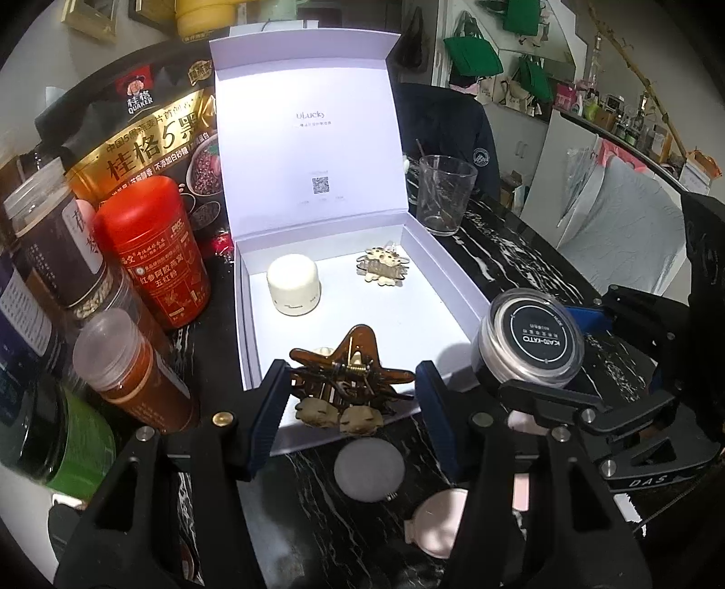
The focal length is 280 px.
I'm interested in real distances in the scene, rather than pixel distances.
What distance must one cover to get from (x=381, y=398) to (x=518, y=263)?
380 mm

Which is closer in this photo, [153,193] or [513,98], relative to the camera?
[153,193]

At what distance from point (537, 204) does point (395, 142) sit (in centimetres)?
183.7

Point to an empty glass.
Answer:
(444, 195)

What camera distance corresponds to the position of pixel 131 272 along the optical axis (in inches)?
7.87

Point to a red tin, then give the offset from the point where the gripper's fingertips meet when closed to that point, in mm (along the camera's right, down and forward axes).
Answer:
(152, 249), offset (-183, -71, 72)

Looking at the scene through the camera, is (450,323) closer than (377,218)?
Yes

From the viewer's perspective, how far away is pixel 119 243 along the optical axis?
0.584 feet

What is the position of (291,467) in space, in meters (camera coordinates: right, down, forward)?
(-0.050, 0.143, 0.187)

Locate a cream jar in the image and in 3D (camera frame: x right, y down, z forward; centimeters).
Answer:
(293, 283), at (-5.8, -0.6, 26.5)

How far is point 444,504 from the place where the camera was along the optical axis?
0.151m

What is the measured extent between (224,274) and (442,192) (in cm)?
32.1

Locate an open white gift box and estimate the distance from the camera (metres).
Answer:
(447, 295), 0.306 metres

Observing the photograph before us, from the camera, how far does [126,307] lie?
174 mm

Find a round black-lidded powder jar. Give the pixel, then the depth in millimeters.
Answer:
[528, 345], 120 millimeters

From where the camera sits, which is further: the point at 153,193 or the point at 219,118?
the point at 219,118

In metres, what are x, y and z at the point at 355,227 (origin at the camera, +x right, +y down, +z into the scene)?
(0.003, -0.079, 0.342)

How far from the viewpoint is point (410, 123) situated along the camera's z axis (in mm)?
680

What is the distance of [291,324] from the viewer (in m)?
0.286

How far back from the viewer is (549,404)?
0.095m

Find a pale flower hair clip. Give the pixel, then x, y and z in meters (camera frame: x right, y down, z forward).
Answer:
[384,267], at (0.035, -0.025, 0.313)

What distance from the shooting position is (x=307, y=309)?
0.291 meters

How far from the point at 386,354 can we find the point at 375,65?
1.194 ft
